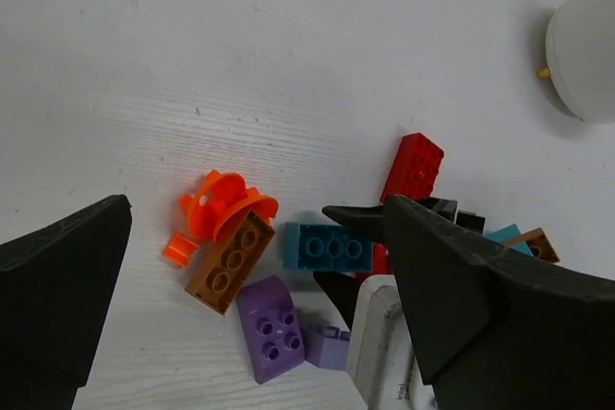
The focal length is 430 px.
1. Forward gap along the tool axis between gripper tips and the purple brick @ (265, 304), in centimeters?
1.7 centimeters
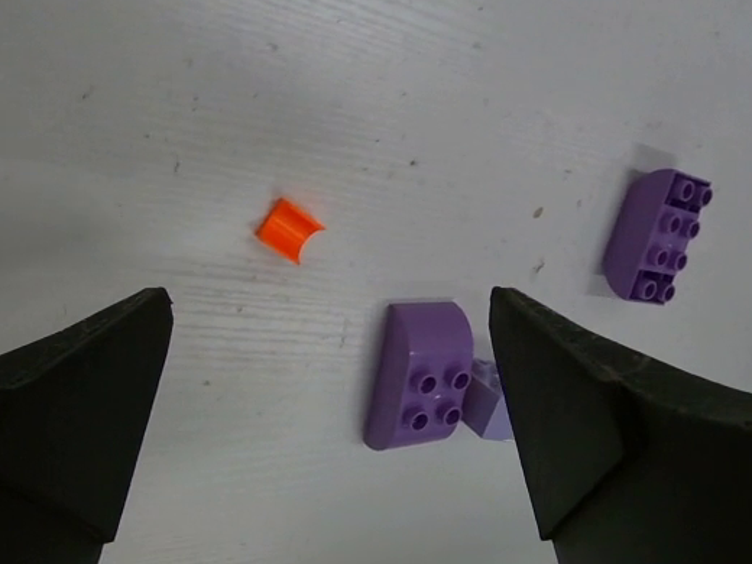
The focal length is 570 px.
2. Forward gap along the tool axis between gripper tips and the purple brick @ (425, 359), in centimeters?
1.7 centimeters
